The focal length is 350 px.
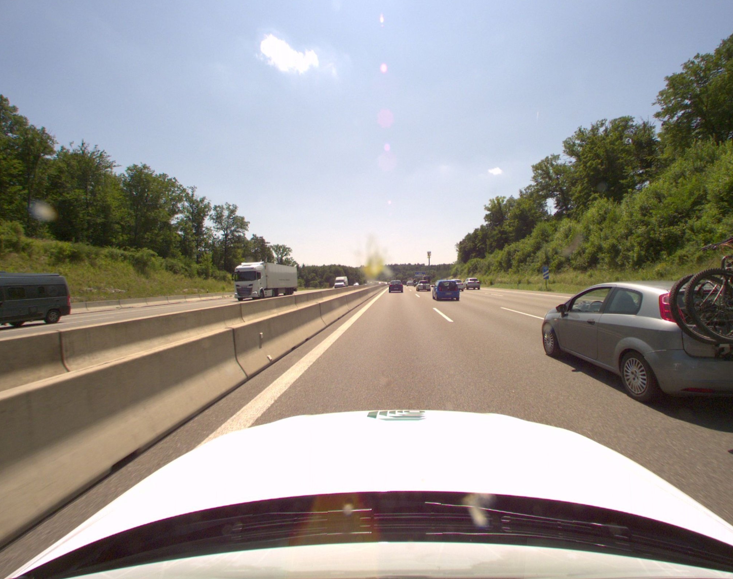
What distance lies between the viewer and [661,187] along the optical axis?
31505 millimetres

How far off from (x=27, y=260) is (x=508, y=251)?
66814mm

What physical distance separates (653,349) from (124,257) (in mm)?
57665

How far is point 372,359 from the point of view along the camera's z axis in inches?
268

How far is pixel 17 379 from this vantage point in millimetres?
4942

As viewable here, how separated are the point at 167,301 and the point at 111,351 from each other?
39872 mm

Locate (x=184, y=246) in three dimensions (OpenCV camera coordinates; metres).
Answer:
(-38.41, -9.11, 78.32)

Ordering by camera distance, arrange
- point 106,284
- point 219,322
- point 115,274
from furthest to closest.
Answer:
point 115,274 → point 106,284 → point 219,322

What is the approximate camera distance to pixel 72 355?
578 cm

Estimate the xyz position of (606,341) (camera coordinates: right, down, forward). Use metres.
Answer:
(3.36, 0.72, 4.75)

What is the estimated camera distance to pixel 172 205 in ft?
257

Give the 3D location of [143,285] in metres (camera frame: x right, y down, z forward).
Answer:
(-27.75, -0.55, 46.83)

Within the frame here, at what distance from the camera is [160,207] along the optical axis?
6534 cm

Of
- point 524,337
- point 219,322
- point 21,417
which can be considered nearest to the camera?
point 21,417

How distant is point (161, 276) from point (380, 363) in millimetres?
55001

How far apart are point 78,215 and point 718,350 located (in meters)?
68.4

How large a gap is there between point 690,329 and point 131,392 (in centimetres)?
550

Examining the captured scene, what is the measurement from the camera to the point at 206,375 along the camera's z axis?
4.79 m

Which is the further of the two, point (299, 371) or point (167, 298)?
point (167, 298)

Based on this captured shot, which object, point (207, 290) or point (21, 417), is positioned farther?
point (207, 290)

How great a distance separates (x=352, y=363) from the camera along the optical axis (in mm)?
6658

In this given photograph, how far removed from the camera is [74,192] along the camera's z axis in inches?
2126

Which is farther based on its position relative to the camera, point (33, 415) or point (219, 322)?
point (219, 322)
